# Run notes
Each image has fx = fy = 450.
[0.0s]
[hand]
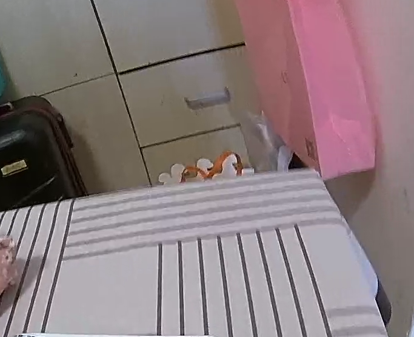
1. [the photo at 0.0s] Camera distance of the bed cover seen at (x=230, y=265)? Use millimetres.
211
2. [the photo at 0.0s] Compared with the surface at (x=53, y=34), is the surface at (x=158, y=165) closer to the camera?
Nope.
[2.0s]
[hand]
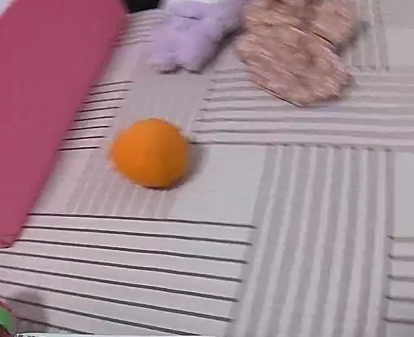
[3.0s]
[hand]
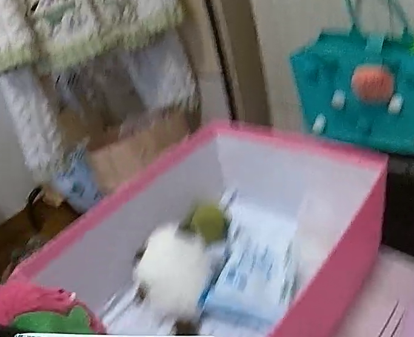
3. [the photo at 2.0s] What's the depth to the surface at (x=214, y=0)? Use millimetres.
347
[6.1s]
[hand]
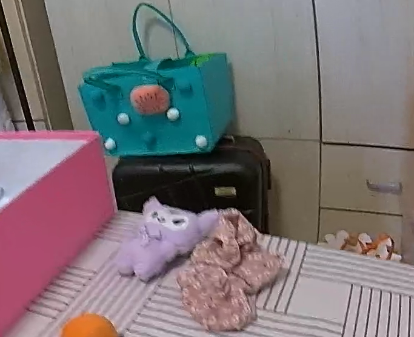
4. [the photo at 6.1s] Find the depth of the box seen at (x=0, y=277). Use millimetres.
361
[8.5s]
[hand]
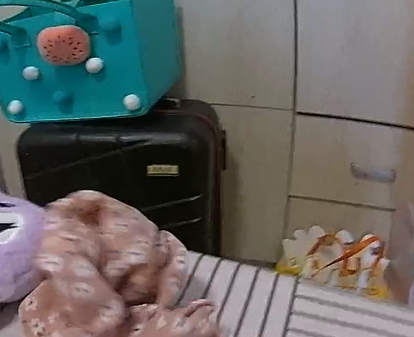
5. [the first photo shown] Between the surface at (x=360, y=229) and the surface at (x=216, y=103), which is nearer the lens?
surface at (x=360, y=229)
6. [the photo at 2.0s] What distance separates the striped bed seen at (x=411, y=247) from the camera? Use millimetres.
204
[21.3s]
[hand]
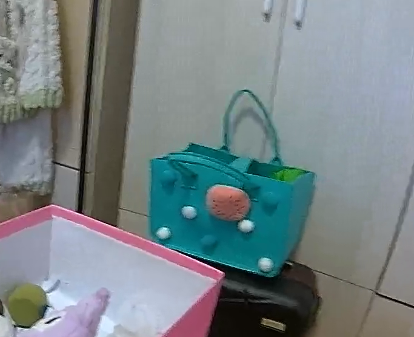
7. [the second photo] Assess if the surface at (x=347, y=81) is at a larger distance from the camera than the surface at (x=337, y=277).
Yep.
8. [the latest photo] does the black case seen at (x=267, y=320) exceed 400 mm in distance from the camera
Yep.
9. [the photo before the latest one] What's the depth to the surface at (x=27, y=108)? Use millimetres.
770
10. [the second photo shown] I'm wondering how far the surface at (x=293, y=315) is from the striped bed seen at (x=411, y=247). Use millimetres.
69
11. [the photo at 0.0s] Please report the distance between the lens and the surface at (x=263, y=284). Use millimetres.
199
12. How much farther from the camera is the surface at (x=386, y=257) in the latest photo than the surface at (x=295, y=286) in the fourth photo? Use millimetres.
572
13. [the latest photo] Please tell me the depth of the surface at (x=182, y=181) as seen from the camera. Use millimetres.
909
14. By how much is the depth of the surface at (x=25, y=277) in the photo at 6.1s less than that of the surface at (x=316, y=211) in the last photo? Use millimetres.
636
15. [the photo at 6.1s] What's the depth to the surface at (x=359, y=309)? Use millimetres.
385
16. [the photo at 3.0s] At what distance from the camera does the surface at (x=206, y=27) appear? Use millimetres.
1329
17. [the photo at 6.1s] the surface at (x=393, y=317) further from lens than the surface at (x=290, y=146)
Nope.
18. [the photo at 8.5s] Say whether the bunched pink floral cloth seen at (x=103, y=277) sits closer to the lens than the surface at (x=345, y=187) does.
Yep.
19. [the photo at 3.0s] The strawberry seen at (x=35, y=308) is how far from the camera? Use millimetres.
174
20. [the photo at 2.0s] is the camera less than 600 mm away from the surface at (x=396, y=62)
Yep.
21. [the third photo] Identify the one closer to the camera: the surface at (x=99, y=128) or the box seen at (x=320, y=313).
box seen at (x=320, y=313)
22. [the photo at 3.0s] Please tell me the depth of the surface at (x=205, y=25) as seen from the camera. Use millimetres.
1325
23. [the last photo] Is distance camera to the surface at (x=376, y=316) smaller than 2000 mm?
Yep.
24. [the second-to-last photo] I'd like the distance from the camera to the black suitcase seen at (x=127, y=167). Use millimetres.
747
